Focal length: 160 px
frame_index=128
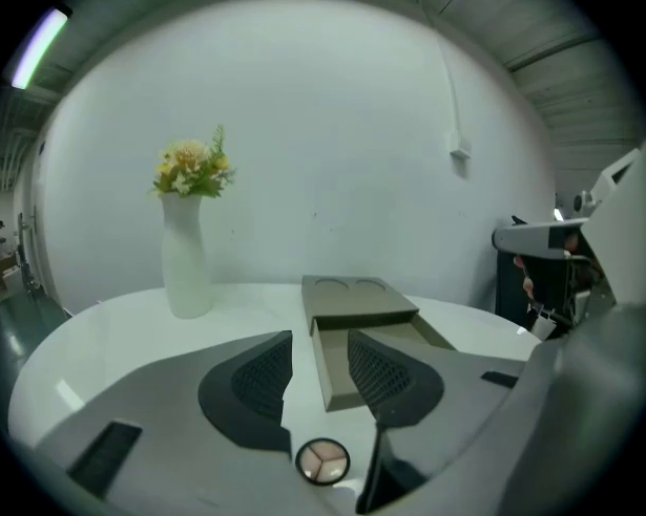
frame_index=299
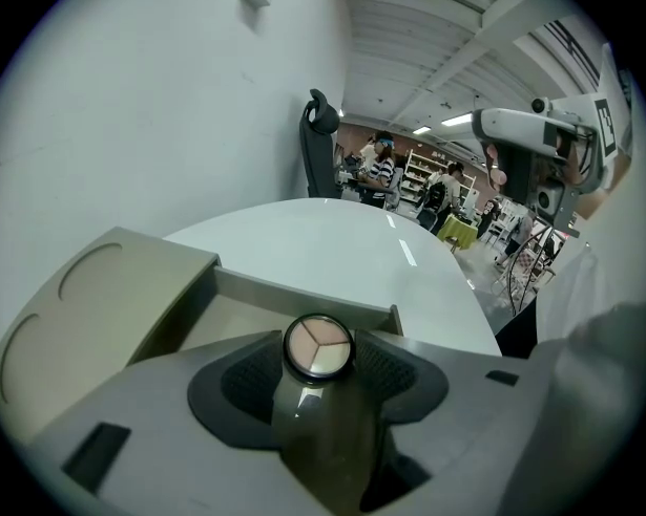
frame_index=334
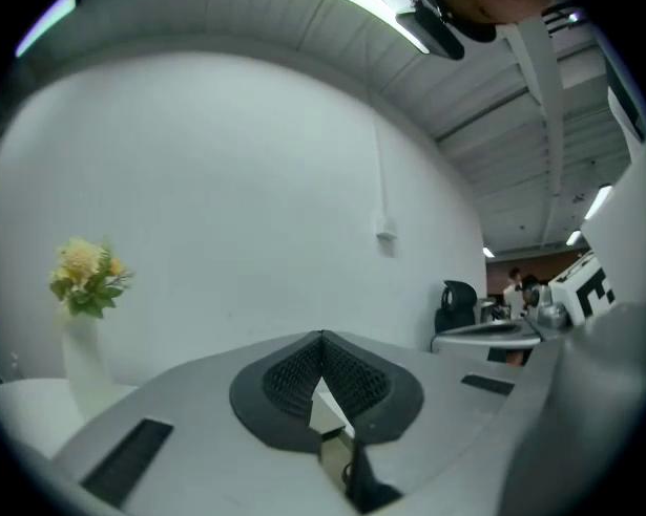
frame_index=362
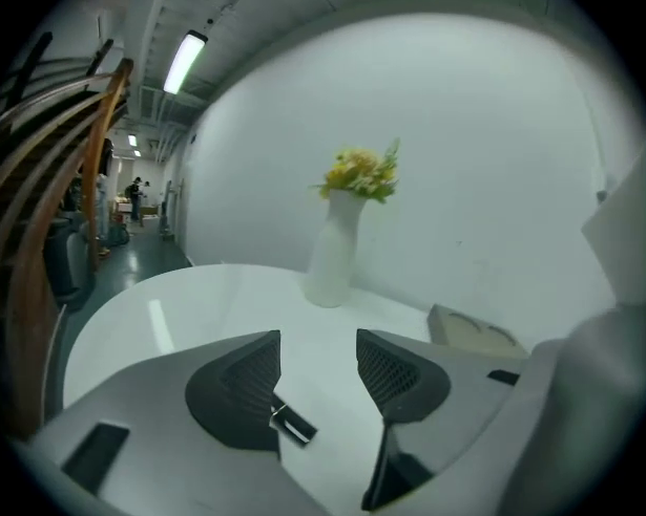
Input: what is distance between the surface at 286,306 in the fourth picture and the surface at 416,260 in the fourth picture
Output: Just about 37.2cm.
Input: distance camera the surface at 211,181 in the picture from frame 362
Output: I'd say 117.4cm.
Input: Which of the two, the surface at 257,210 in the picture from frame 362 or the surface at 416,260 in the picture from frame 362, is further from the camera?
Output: My answer is the surface at 257,210 in the picture from frame 362.
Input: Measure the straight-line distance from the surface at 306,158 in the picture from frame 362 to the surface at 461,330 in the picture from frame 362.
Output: About 75.6cm apart.
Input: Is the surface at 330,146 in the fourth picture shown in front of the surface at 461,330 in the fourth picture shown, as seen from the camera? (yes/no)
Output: no
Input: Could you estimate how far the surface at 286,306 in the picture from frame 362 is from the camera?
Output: That's 30.0cm.
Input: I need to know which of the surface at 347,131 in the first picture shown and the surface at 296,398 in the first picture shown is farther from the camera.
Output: The surface at 347,131 in the first picture shown.
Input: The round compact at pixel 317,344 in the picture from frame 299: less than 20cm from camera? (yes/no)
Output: yes
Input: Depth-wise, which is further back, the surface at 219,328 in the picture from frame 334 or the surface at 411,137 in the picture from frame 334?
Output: The surface at 411,137 in the picture from frame 334 is farther.
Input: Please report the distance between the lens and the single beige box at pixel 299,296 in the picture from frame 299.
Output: It's 11.5cm away.
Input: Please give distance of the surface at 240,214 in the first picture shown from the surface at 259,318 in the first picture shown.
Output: 30.3cm
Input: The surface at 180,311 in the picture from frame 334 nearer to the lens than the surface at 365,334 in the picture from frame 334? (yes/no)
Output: yes
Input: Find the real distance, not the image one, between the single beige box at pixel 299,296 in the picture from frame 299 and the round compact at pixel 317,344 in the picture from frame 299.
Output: Roughly 3.7cm in a straight line.
